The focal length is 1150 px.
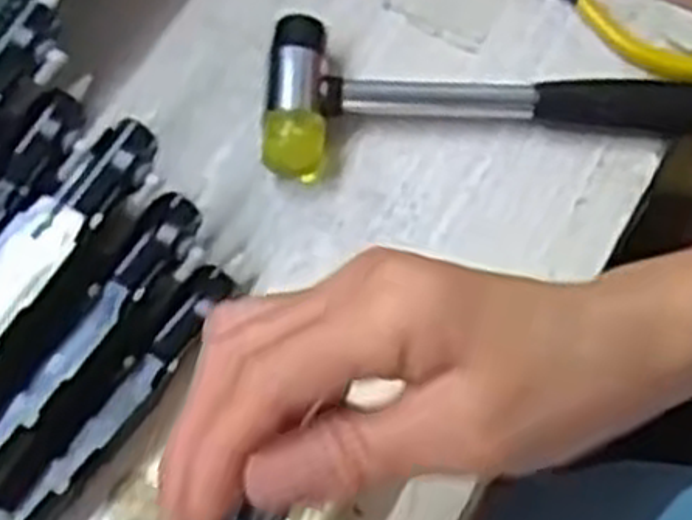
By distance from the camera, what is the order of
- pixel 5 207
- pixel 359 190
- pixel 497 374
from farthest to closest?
pixel 359 190, pixel 5 207, pixel 497 374

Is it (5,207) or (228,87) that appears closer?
(5,207)

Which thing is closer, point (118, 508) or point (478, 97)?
point (118, 508)

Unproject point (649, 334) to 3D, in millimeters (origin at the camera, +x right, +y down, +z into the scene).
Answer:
(73, 18, 274)

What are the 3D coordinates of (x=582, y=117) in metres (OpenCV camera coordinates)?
(0.091, -0.055, 0.441)

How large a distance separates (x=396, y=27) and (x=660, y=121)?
0.370 ft

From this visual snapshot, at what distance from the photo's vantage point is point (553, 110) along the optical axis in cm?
44.0

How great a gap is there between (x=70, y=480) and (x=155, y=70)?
0.569 ft

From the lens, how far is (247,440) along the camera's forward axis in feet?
0.853

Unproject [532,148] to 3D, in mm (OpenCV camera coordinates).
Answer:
(72, -43, 439)

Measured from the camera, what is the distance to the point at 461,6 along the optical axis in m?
0.473

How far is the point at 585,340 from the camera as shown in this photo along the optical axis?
270 mm

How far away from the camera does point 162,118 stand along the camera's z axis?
45.5 centimetres

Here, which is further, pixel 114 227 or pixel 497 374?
pixel 114 227

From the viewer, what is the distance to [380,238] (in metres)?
0.426

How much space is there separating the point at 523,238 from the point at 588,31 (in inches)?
3.82

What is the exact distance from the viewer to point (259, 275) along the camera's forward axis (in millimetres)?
422

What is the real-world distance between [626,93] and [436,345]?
0.215 meters

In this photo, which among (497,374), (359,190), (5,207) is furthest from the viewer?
(359,190)

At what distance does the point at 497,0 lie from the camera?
1.552ft

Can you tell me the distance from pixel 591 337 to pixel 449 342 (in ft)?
0.119

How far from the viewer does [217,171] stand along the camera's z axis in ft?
1.445

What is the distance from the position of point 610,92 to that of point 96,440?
0.230 meters
